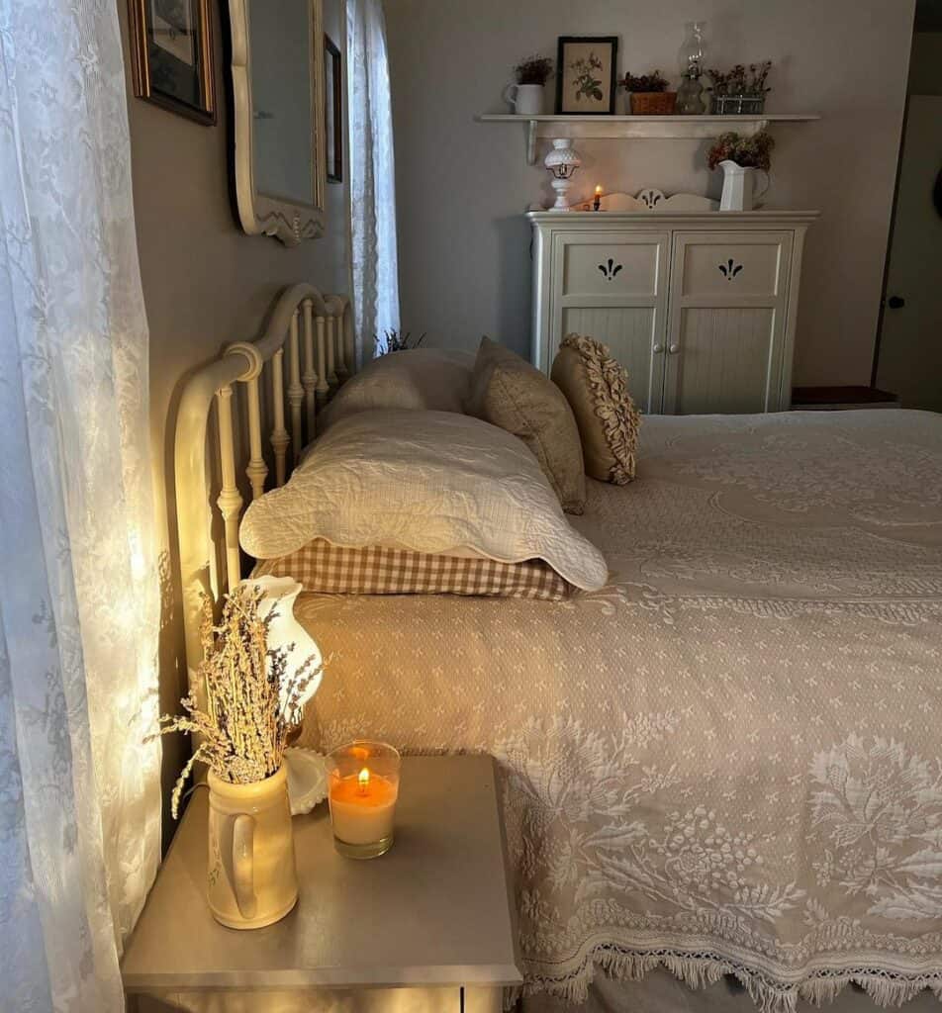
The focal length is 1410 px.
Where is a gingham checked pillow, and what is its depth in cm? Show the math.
Pixel: (411, 572)
Endpoints: (258, 562), (568, 584)
Size in the image = √((568 - 258)² + (584 - 562)²) = 311 px
Real size ≈ 44.0 cm
Depth = focal length · real size / size in the image = 1410 · 44.0 / 311 = 199.5 cm
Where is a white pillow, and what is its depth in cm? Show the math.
Pixel: (423, 495)
Endpoints: (255, 501), (599, 552)
Size in the image = √((599 - 255)² + (552 - 501)²) = 348 px
Real size ≈ 48.3 cm
Depth = focal length · real size / size in the image = 1410 · 48.3 / 348 = 195.7 cm
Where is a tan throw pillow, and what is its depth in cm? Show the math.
Pixel: (530, 416)
Endpoints: (482, 337), (584, 507)
Size in the image = √((584 - 482)² + (507 - 337)²) = 198 px
Real size ≈ 34.2 cm
Depth = focal length · real size / size in the image = 1410 · 34.2 / 198 = 243.5 cm
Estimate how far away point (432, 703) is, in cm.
185.9
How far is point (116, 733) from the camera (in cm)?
148.3
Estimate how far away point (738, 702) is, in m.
1.83
